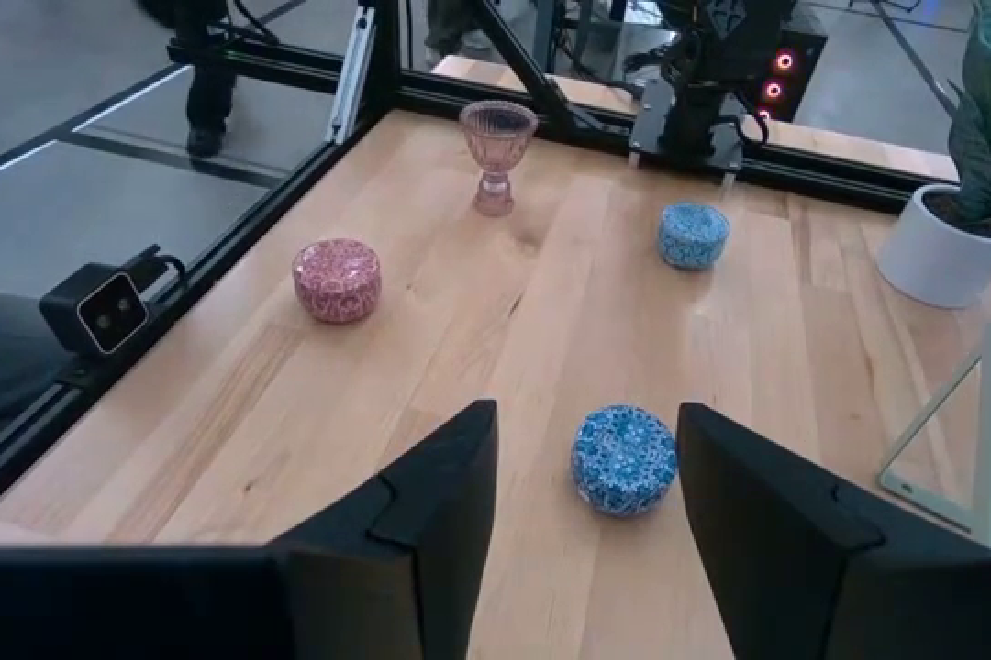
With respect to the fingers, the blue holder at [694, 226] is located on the right.
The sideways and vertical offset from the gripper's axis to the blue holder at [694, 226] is 13 cm to the right and 5 cm down.
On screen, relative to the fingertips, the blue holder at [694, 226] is higher.
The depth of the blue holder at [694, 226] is 53 cm.
